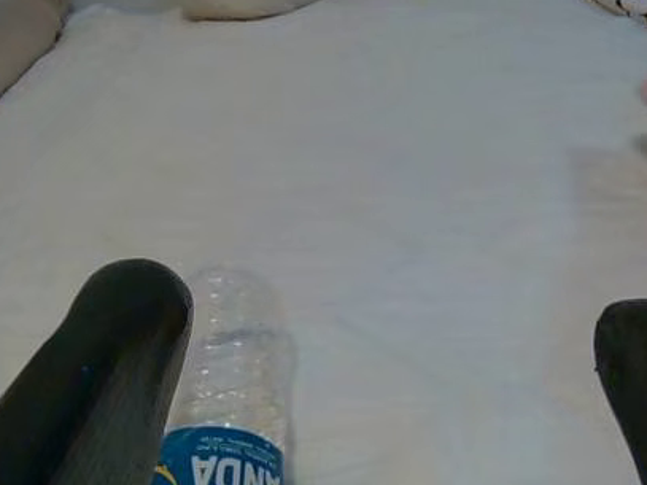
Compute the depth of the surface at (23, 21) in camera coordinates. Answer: 98.4 cm
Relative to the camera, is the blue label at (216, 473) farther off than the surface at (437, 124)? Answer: no
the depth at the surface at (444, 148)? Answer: 55.4 cm
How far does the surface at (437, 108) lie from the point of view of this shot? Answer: 62.4 cm
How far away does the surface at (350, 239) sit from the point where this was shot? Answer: 45.9 cm
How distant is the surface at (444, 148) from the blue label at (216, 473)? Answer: 37.5 cm
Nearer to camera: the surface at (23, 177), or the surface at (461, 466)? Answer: the surface at (461, 466)
